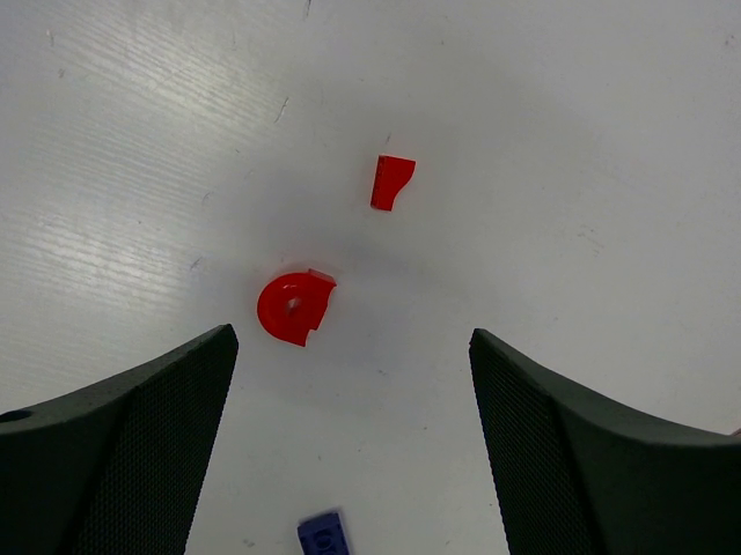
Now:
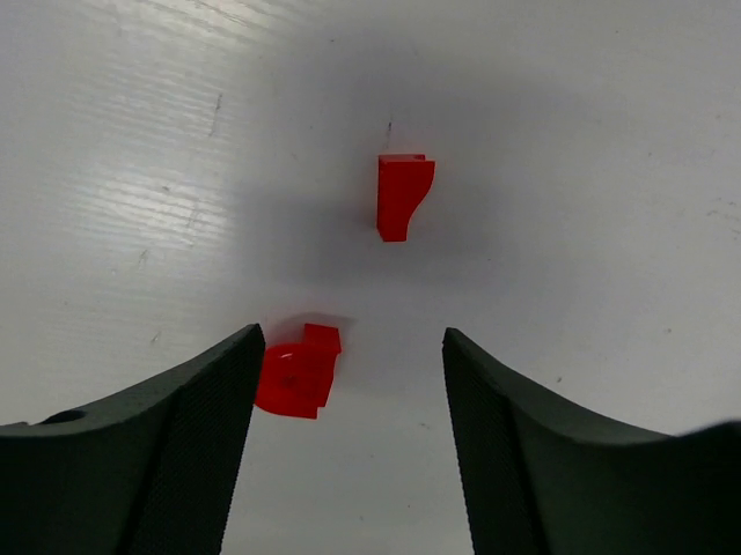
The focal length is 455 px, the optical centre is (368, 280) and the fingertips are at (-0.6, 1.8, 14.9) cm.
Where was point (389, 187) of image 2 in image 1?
[385, 172]
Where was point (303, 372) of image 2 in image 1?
[304, 300]
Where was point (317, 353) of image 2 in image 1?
[317, 284]
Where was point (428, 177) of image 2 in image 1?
[410, 171]
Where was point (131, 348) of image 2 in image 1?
[175, 267]
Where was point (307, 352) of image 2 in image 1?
[309, 283]
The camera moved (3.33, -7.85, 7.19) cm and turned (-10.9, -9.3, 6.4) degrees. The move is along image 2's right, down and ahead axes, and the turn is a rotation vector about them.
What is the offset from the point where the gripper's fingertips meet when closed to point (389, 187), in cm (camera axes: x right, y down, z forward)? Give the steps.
Match in image 1: (385, 172)
Lens distortion: small
Without the rotation = (385, 172) rotated by (10.9, 9.3, -6.4) degrees = (445, 66)
Shift in y = 66 - 187 = -121 px
Pixels from centre = 66 - 280 = -214 px
Depth = (focal length * move down - pixels from centre * move ahead) / shift = (455 * (-7.85) - (-214) * 7.19) / (-121) = (-3571.75 - (-1538.66)) / (-121) = -2033.09 / (-121) = 16.8 cm
Right of the camera = (x - centre x) * depth / focal length = (389 - 368) * 16.8 / 455 = 0.8 cm
Down from the camera = (y - centre y) * depth / focal length = (187 - 280) * 16.8 / 455 = -3.4 cm
Offset = (right, down, depth) - fingertips = (0.8, -3.4, 16.8) - (-0.6, 1.8, 14.9) = (1.4, -5.2, 1.9) cm
Would closing now pinch that exact spot? no
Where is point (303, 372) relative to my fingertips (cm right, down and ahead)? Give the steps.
Match in image 1: (304, 300)
Lens distortion: small
Without the rotation = (304, 300) rotated by (10.9, 9.3, -6.4) degrees = (376, 216)
Shift in y = 216 - 372 = -156 px
Pixels from centre = 216 - 280 = -64 px
Depth = (focal length * move down - pixels from centre * move ahead) / shift = (455 * (-7.85) - (-64) * 7.19) / (-156) = (-3571.75 - (-460.16)) / (-156) = -3111.59 / (-156) = 19.9 cm
Right of the camera = (x - centre x) * depth / focal length = (303 - 368) * 19.9 / 455 = -2.8 cm
Down from the camera = (y - centre y) * depth / focal length = (372 - 280) * 19.9 / 455 = 4.0 cm
Offset = (right, down, depth) - fingertips = (-2.8, 4.0, 19.9) - (-0.6, 1.8, 14.9) = (-2.2, 2.2, 5.0) cm
Would closing now pinch that exact spot? no
